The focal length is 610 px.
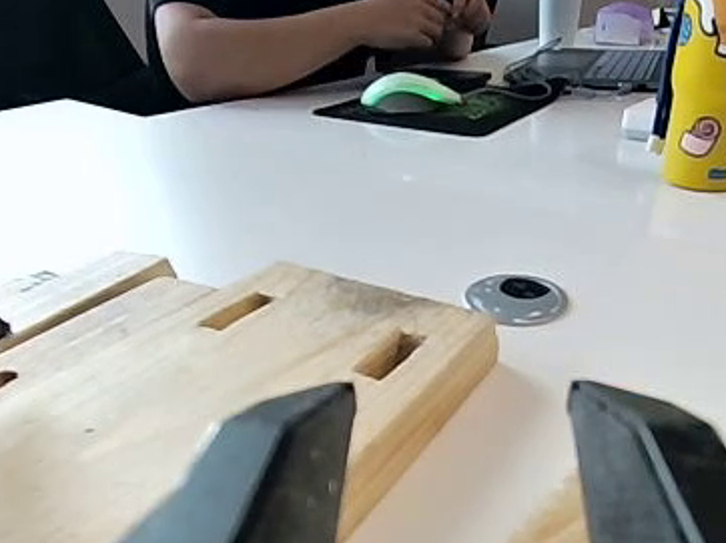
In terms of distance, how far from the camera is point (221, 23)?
897mm

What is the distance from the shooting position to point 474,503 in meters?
0.200

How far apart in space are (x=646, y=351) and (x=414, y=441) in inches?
5.30

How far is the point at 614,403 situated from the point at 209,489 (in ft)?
0.176

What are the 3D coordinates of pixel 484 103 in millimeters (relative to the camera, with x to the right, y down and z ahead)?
(160, -216, 833)

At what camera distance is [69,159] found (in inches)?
25.60

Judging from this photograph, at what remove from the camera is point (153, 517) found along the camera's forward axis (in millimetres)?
65

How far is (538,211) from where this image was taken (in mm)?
464

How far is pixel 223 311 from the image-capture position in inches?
11.66

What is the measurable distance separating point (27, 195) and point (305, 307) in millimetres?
358

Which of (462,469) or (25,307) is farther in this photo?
(25,307)

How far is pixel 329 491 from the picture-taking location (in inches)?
3.44

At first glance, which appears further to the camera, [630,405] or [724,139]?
[724,139]

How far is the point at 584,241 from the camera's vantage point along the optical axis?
0.410m

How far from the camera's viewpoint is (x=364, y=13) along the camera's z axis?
0.921 m

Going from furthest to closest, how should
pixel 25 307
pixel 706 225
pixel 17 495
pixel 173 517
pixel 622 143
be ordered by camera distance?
pixel 622 143, pixel 706 225, pixel 25 307, pixel 17 495, pixel 173 517

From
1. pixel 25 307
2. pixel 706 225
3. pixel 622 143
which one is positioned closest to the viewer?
pixel 25 307

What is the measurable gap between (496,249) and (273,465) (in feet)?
1.146

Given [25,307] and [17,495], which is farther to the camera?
[25,307]

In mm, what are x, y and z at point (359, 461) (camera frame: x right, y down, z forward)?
(-2, 63, 196)

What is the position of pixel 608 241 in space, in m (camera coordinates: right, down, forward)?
(0.167, -0.021, 0.408)

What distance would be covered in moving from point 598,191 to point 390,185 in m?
0.175

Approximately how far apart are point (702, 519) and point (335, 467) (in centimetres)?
5.2
